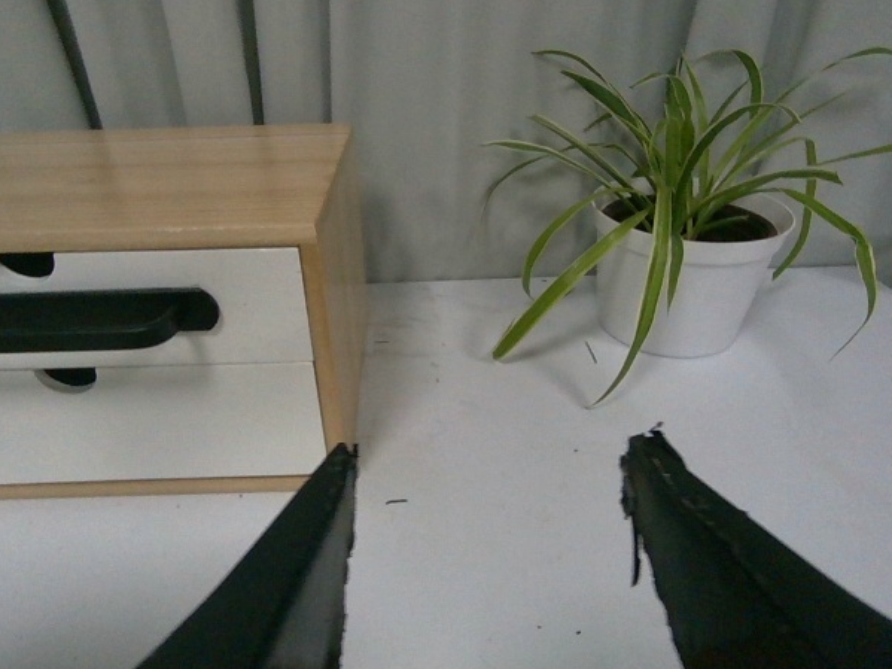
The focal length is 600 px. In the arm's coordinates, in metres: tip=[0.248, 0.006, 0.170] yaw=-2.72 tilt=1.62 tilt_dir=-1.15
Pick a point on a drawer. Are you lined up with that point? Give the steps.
Drawer: at (259, 289)
Going straight down, the gripper lands: below the image
Error right in the image ≈ -0.100 m
Error up in the image ≈ 0.231 m
Image right, in the arm's axes = (cos(yaw), sin(yaw)) = (cos(-2.72), sin(-2.72)) = (-0.912, -0.409)
Image up, in the arm's axes = (-sin(yaw), cos(yaw)) = (0.409, -0.912)
Move = error right × image right + error up × image up = -0.100 × (-0.912, -0.409) + 0.231 × (0.409, -0.912) = (0.186, -0.170) m
Goal = tip + move = (0.248, 0.006) + (0.186, -0.170) = (0.434, -0.164) m
Distance to move = √(0.186² + (-0.170)²) = 0.252 m
Lined up (within 0.02 m)? 0.252 ≥ 0.02, so no
